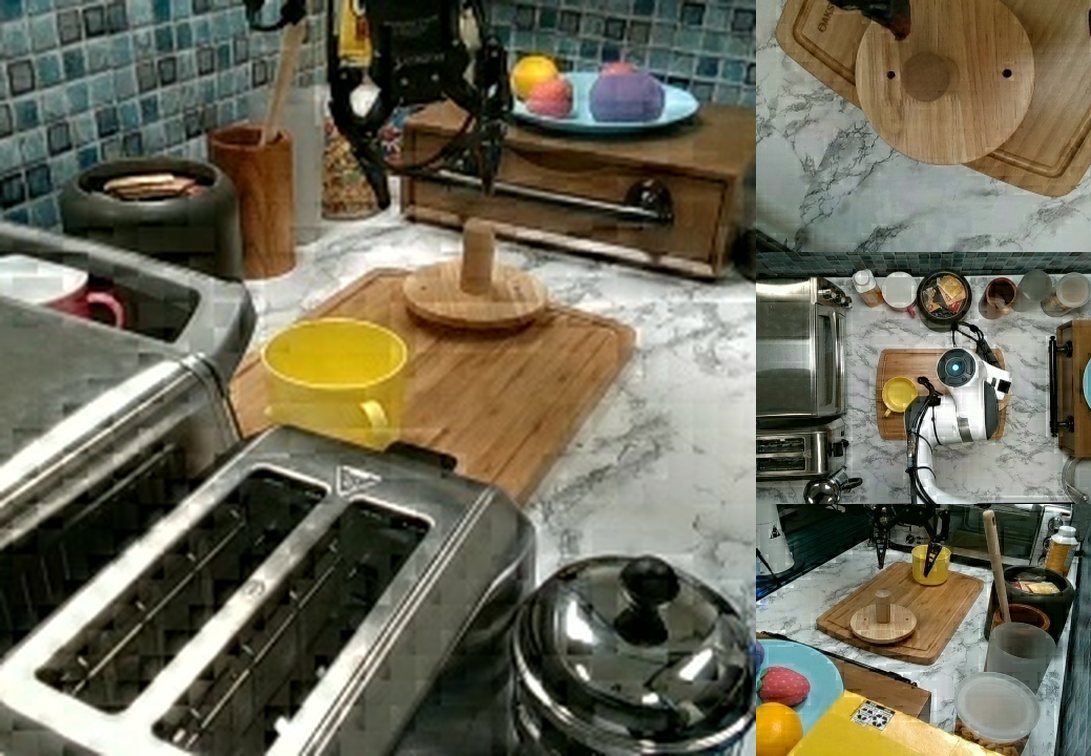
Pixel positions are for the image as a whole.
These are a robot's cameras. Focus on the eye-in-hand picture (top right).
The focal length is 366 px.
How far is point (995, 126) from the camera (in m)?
0.28
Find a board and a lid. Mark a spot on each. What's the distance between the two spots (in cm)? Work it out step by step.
Board: pixel (1086, 97), depth ≈ 29.4 cm
Lid: pixel (945, 74), depth ≈ 22.0 cm
Offset in the image plane ≈ 11.7 cm
Depth offset = 29.4 − 22.0 = 7.4 cm
Straight-line distance = √(offset in the image plane² + depth offset²) = √(11.7² + 7.4²) = 13.8 cm
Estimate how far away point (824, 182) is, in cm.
36.0
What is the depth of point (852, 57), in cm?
32.4
